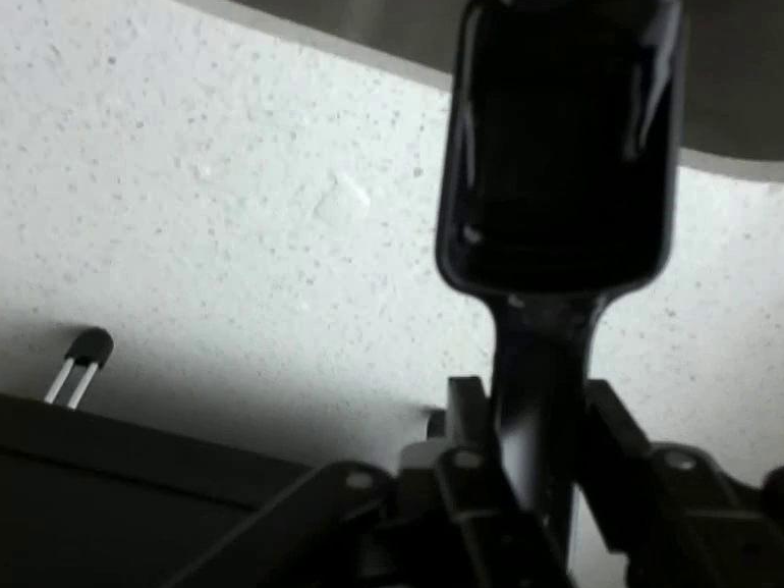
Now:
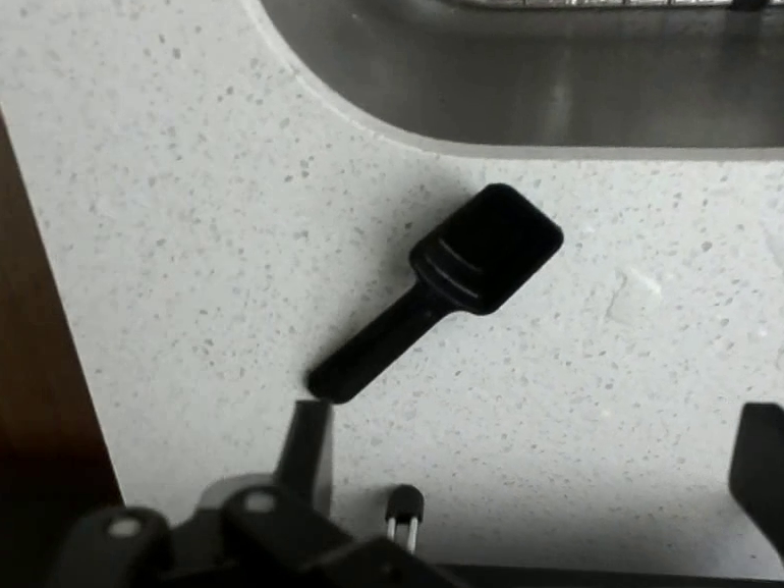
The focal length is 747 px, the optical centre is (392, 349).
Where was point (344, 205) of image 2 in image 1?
[37, 14]
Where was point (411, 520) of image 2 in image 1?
[91, 364]
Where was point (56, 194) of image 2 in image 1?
out of view
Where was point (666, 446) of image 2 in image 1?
[357, 350]
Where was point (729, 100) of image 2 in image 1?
hidden
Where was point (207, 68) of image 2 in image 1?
out of view
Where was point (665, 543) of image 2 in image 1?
[347, 433]
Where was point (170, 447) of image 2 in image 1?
out of view
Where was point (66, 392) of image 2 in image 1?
out of view
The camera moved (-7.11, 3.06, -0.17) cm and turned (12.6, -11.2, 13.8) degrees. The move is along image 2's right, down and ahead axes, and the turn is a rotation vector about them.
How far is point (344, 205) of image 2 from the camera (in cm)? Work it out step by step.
In image 1: (37, 14)
Lens distortion: small
Without the rotation = (37, 14) rotated by (-12.6, 11.2, -13.8) degrees = (175, 276)
Parallax in x = 175 − 344 = -169 px
Pixels from centre = 175 − 392 = -217 px
Depth = (focal length × move right − pixels from centre × move ahead) ÷ parallax = (747 × (-7.11) − (-217) × (-0.17)) ÷ (-169) = (-5311.17 − 36.89) ÷ (-169) = -5348.06 ÷ (-169) = 31.6 cm
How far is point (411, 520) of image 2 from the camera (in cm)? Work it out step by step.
In image 1: (91, 364)
Lens distortion: small
Without the rotation = (91, 364) rotated by (-12.6, 11.2, -13.8) degrees = (273, 579)
Parallax in x = 273 − 411 = -138 px
Pixels from centre = 273 − 392 = -119 px
Depth = (focal length × move right − pixels from centre × move ahead) ÷ parallax = (747 × (-7.11) − (-119) × (-0.17)) ÷ (-138) = (-5311.17 − 20.23) ÷ (-138) = -5331.4 ÷ (-138) = 38.6 cm
